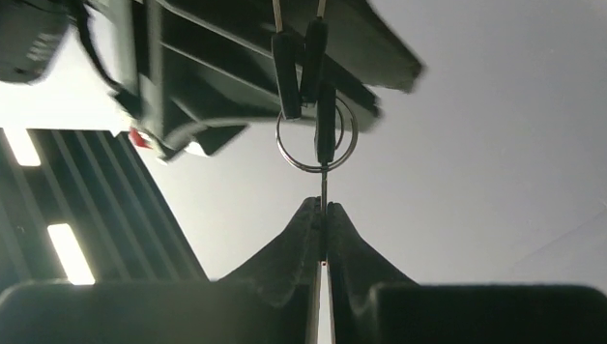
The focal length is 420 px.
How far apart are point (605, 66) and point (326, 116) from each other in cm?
70.7

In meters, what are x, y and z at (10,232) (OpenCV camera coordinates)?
(-1.341, 0.275, 1.997)

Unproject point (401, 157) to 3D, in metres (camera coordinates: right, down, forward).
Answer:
(0.187, -0.029, 0.785)

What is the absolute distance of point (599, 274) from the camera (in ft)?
2.088

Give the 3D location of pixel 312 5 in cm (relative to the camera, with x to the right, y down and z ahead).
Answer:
(0.4, -6.2, 15.3)

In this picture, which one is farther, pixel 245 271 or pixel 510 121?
pixel 510 121

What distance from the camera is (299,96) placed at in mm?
139

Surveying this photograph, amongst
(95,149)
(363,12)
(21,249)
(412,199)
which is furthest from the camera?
(95,149)

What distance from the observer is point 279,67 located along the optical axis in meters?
0.134

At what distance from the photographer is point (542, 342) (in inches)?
1.19

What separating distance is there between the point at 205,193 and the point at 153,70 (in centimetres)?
81.5

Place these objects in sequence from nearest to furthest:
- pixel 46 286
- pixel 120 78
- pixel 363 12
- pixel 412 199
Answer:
pixel 46 286 → pixel 363 12 → pixel 120 78 → pixel 412 199

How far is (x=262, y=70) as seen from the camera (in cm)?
15.8

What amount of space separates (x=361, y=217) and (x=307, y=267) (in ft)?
2.428

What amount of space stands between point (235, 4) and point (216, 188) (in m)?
0.836

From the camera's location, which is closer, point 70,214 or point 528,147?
point 528,147

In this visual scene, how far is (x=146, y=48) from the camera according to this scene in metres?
0.167

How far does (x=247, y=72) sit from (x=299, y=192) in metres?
0.710

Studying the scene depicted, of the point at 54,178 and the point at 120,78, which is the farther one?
the point at 54,178

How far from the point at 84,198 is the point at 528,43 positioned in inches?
86.06

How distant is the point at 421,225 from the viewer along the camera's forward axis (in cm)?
76.4

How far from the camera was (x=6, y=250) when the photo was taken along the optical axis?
1.970 meters

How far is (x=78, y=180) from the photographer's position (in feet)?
7.357
